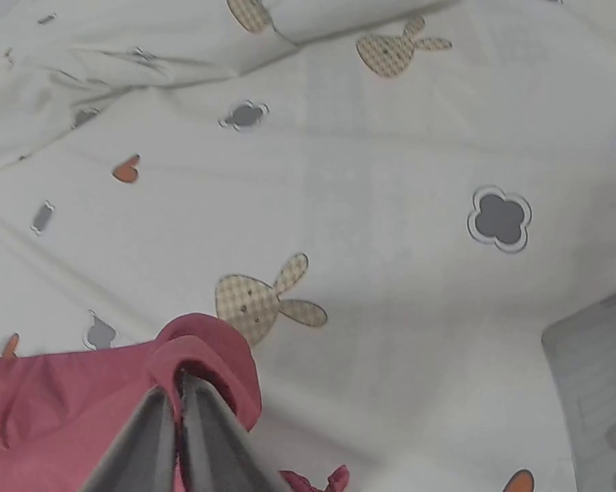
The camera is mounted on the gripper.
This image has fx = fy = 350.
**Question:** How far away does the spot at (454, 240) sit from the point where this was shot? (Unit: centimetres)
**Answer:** It's 25.3 centimetres away.

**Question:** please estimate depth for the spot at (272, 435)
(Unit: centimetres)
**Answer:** Estimated at 23.4 centimetres.

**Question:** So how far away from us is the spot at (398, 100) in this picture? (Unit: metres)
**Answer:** Depth: 0.296 metres.

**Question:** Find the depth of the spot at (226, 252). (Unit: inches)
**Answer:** 11.2 inches.

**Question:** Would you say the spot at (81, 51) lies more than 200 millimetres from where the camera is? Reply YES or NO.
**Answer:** YES.

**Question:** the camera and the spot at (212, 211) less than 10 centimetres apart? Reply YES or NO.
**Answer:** NO.

